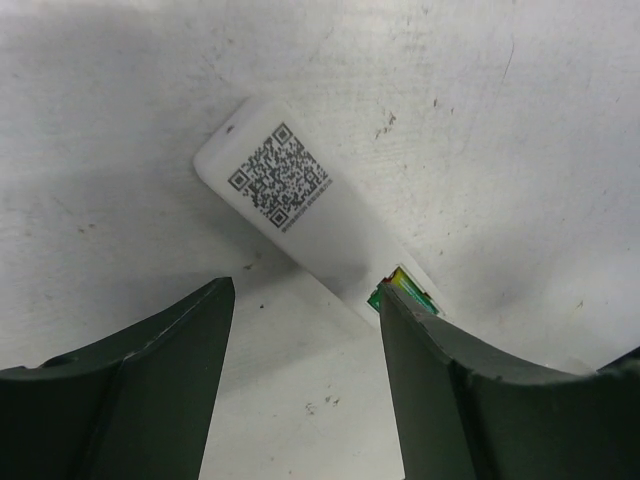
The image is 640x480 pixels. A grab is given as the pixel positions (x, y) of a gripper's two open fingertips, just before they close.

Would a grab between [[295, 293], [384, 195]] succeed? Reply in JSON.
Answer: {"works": true}

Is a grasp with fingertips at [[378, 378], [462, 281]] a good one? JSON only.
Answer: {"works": false, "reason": "misses"}

